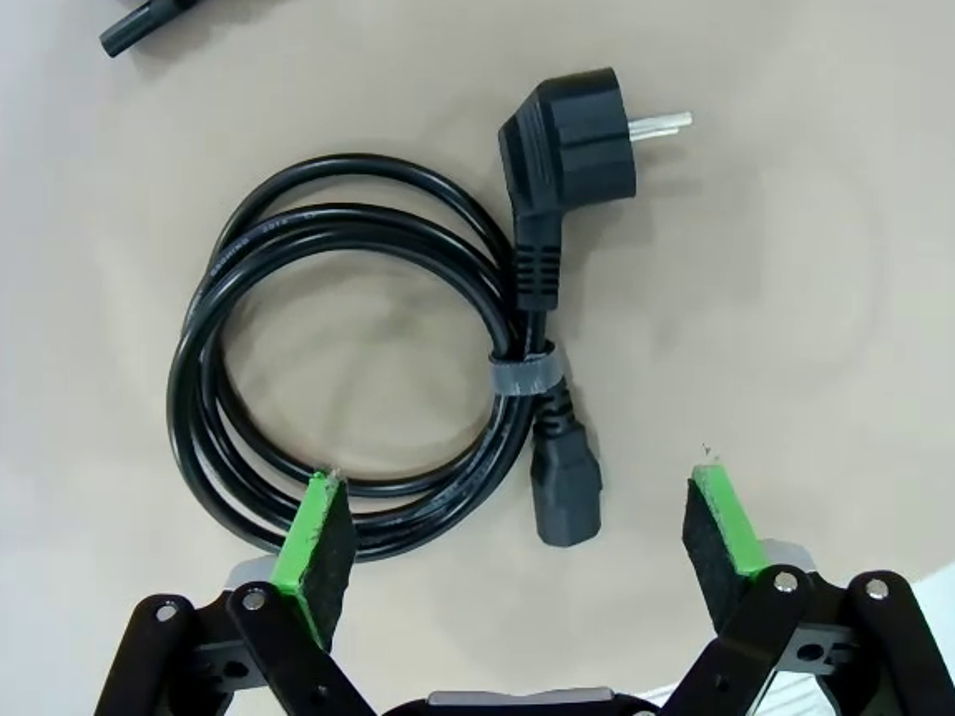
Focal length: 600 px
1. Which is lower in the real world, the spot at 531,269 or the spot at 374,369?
The spot at 374,369.
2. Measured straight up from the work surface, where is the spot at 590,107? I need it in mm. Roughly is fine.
Approx. 33mm.
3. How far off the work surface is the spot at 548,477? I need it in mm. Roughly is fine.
Approx. 19mm.
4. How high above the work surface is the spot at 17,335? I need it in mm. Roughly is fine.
Approx. 0mm.
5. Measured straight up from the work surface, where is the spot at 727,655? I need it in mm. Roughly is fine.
Approx. 129mm.
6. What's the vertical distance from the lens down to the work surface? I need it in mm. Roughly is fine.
Approx. 189mm.
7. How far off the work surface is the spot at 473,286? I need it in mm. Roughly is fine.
Approx. 16mm.
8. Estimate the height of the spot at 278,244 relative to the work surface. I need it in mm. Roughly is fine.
Approx. 19mm.
